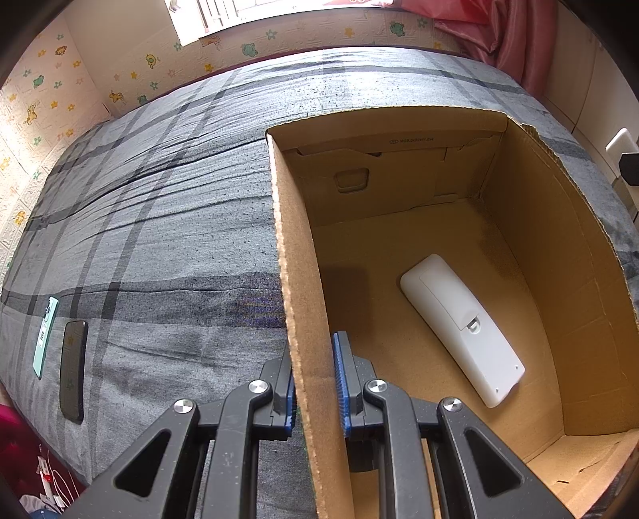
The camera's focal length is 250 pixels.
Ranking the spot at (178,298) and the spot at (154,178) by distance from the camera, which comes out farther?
The spot at (154,178)
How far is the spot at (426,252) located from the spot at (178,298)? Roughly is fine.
~25 centimeters
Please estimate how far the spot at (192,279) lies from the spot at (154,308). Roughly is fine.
~6 centimeters
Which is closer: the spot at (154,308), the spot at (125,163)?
The spot at (154,308)
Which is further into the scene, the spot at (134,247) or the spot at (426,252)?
The spot at (134,247)
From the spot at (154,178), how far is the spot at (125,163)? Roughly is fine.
~23 centimeters
